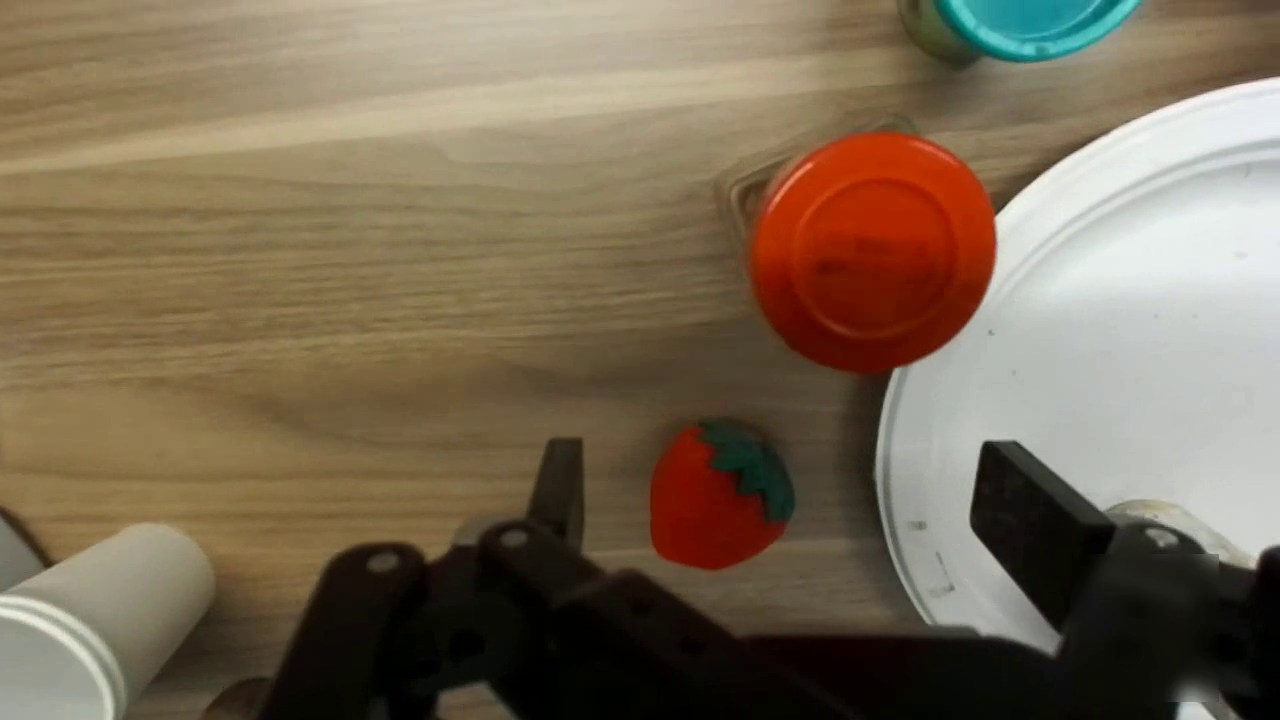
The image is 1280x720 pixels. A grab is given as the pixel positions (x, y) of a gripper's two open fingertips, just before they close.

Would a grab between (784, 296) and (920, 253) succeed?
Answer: No

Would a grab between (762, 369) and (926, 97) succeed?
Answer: Yes

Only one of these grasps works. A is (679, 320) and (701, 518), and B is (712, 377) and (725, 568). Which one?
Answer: B

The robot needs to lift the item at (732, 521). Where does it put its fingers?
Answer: [[621, 484], [818, 471]]

